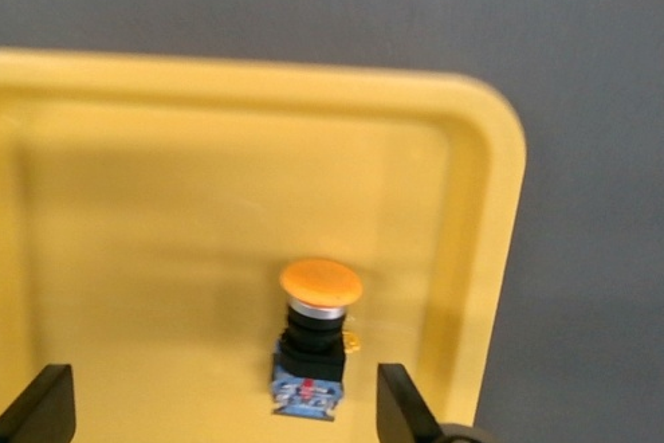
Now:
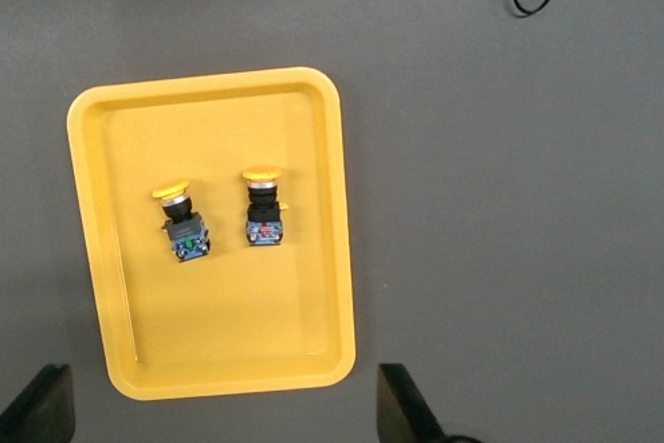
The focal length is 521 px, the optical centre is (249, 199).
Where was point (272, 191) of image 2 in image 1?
[337, 324]
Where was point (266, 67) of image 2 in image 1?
[370, 61]
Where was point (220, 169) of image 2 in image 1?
[234, 249]
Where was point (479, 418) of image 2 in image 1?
out of view
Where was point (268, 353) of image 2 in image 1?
out of view
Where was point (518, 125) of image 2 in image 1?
out of view
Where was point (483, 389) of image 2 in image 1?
out of view
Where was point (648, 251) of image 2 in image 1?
out of view
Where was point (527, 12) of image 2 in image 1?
out of view
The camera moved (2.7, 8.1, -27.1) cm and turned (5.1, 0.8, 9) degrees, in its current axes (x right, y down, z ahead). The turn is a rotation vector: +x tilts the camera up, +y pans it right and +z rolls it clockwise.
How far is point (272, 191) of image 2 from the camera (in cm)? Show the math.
Same point in image 1: (337, 324)
Lens distortion: small
Without the rotation = (337, 324) rotated by (-5.1, -0.8, -9) degrees = (354, 358)
Disparity in y = 358 - 191 = 167 px
Pixels from centre = 358 - 199 = 159 px
Depth = (focal length * move down - pixels from centre * move ahead) / disparity = (521 * 8.1 - 159 * (-27.1)) / 167 = (4220.1 - (-4308.9)) / 167 = 8529 / 167 = 51.1 cm
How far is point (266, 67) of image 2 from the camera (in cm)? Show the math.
Same point in image 1: (370, 61)
Lens distortion: small
Without the rotation = (370, 61) rotated by (-5.1, -0.8, -9) degrees = (341, 94)
Disparity in x = 341 - 266 = 75 px
Pixels from centre = 341 - 249 = 92 px
Depth = (focal length * move right - pixels from centre * move ahead) / disparity = (521 * 2.7 - 92 * (-27.1)) / 75 = (1406.7 - (-2493.2)) / 75 = 3899.9 / 75 = 52.0 cm
